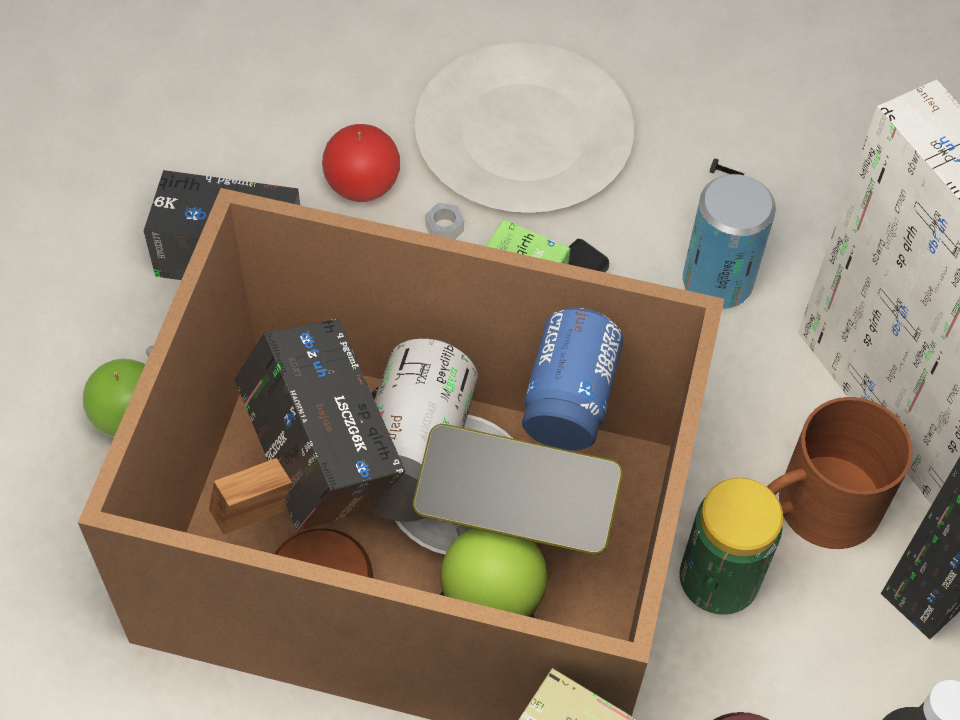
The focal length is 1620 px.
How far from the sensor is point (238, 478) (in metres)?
1.189

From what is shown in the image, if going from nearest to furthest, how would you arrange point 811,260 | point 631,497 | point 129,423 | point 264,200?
point 129,423 → point 264,200 → point 631,497 → point 811,260

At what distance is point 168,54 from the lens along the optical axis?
1.633 meters

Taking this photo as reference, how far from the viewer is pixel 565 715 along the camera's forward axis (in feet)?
3.573

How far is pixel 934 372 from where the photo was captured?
4.237 ft

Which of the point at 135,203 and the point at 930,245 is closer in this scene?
the point at 930,245

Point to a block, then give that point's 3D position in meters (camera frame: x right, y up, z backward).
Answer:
[249, 496], at (-0.168, -0.099, -1.181)

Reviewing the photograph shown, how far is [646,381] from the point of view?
1.329m

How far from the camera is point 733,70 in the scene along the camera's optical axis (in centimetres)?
163.9

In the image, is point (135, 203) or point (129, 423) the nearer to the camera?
point (129, 423)

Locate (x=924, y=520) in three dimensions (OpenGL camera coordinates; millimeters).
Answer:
(334, -121, -1222)

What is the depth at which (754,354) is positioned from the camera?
146.1 cm

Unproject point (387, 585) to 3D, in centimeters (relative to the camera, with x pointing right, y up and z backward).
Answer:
(-6.3, -15.2, -109.8)

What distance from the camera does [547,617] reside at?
1.320 metres

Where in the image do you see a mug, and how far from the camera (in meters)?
[849, 460], 1.399 meters

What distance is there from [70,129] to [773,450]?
740 mm

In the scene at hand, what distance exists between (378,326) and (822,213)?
1.524 feet

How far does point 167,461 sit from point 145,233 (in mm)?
267

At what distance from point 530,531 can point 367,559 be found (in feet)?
0.539
